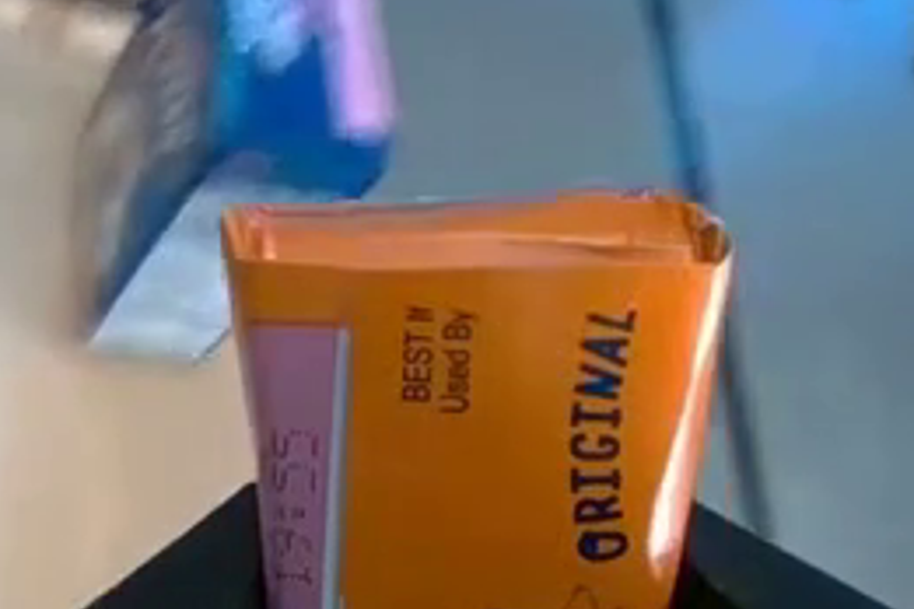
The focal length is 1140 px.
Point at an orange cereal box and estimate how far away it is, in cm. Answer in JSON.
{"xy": [478, 341], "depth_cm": 8.0}
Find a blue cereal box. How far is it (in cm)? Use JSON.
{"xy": [243, 117], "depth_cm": 24.6}
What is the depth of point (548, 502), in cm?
8.1
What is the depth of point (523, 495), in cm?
8.1
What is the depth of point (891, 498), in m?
2.104
